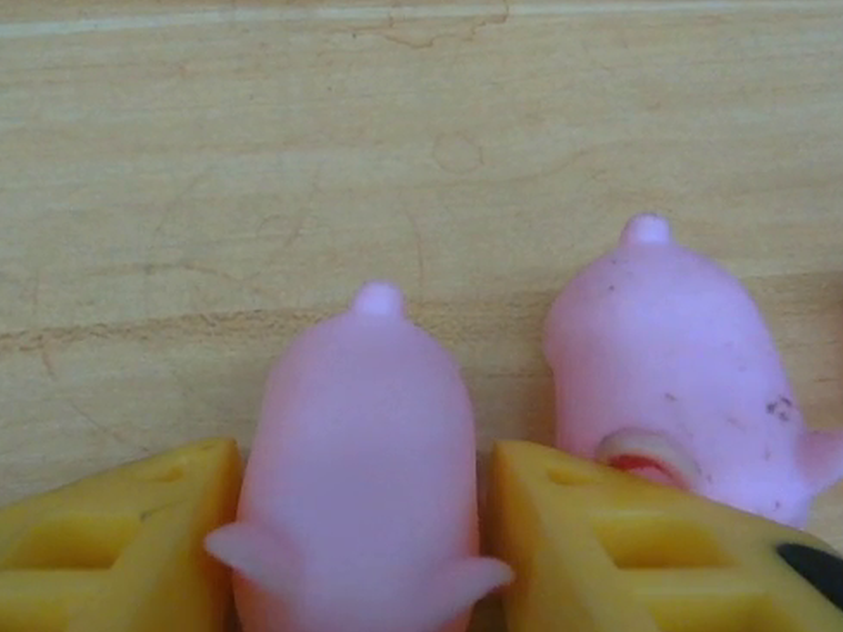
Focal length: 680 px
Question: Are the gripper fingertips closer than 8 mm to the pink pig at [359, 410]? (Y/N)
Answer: N

